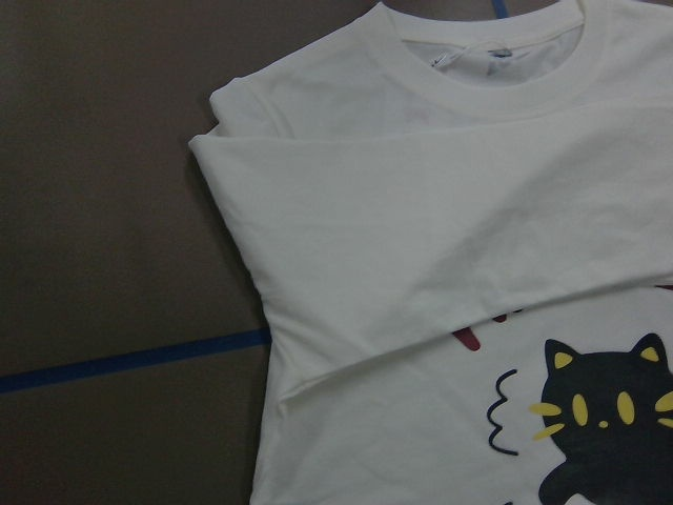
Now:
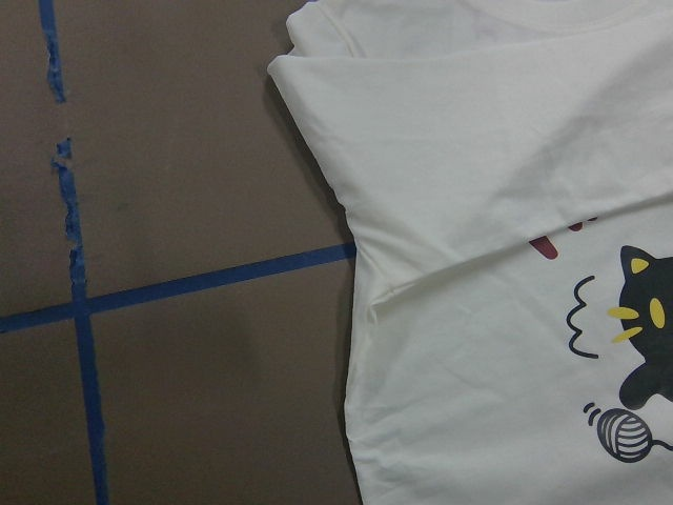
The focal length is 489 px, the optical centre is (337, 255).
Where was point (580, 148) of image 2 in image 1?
[507, 236]
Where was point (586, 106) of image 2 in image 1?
[514, 193]
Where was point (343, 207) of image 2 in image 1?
[259, 293]
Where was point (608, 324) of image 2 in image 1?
[529, 420]
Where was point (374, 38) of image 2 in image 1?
[306, 117]
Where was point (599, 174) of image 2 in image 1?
[525, 262]
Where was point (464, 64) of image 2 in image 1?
[394, 146]
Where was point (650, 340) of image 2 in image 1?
[572, 437]
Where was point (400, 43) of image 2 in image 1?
[331, 123]
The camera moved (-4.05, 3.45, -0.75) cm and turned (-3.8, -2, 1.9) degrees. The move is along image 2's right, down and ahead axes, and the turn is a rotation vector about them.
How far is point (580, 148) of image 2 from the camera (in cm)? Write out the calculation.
Same point in image 1: (507, 236)
Lens distortion: small
Without the rotation = (507, 236) rotated by (3.8, 2, -1.9) degrees = (526, 197)
Parallax in x = 526 - 580 = -54 px
Pixels from centre = 526 - 337 = 189 px
Depth = (focal length * move right - pixels from centre * move ahead) / parallax = (489 * (-4.05) - 189 * (-0.75)) / (-54) = (-1980.45 - (-141.75)) / (-54) = -1838.7 / (-54) = 34.1 cm
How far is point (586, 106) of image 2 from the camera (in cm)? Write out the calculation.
Same point in image 1: (514, 193)
Lens distortion: small
Without the rotation = (514, 193) rotated by (3.8, 2, -1.9) degrees = (533, 152)
Parallax in x = 533 - 586 = -53 px
Pixels from centre = 533 - 337 = 196 px
Depth = (focal length * move right - pixels from centre * move ahead) / parallax = (489 * (-4.05) - 196 * (-0.75)) / (-53) = (-1980.45 - (-147)) / (-53) = -1833.45 / (-53) = 34.6 cm
